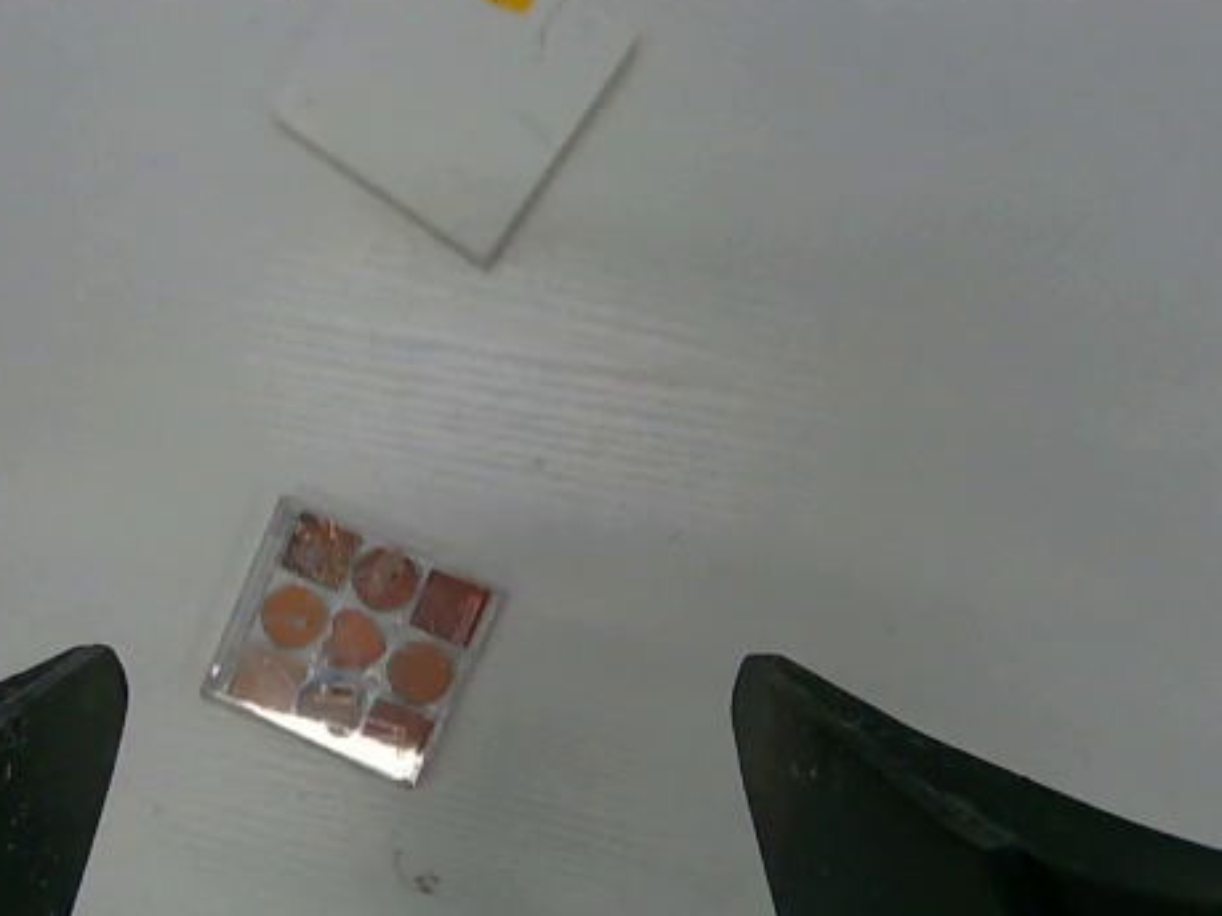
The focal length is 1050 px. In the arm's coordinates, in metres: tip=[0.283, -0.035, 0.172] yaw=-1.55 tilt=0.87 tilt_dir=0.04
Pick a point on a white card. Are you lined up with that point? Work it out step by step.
White card: at (456, 70)
Spot straight below the gripper: (465, 601)
Error right in the picture ≈ -0.002 m
Error up in the picture ≈ 0.151 m
Picture right, in the arm's axes = (cos(yaw), sin(yaw)) = (cos(-1.55), sin(-1.55)) = (0.021, -1.000)
Picture up, in the arm's axes = (-sin(yaw), cos(yaw)) = (1.000, 0.021)
Move = error right × picture right + error up × picture up = -0.002 × (0.021, -1.000) + 0.151 × (1.000, 0.021) = (0.151, 0.005) m
Goal = tip + move = (0.283, -0.035) + (0.151, 0.005) = (0.434, -0.030) m
Length of the move = √(0.151² + 0.005²) = 0.151 m
Lined up (within 0.02 m)? 0.151 ≥ 0.02, so no
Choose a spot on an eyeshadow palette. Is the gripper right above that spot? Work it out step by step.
Eyeshadow palette: at (355, 635)
Spot straight below the gripper: (465, 601)
Error right in the picture ≈ -0.032 m
Error up in the picture ≈ -0.010 m
Picture right, in the arm's axes = (cos(yaw), sin(yaw)) = (cos(-1.55), sin(-1.55)) = (0.021, -1.000)
Picture up, in the arm's axes = (-sin(yaw), cos(yaw)) = (1.000, 0.021)
Move = error right × picture right + error up × picture up = -0.032 × (0.021, -1.000) + (-0.010) × (1.000, 0.021) = (-0.011, 0.032) m
Goal = tip + move = (0.283, -0.035) + (-0.011, 0.032) = (0.272, -0.003) m
Length of the move = √((-0.011)² + 0.032²) = 0.034 m
Lined up (within 0.02 m)? 0.034 ≥ 0.02, so no
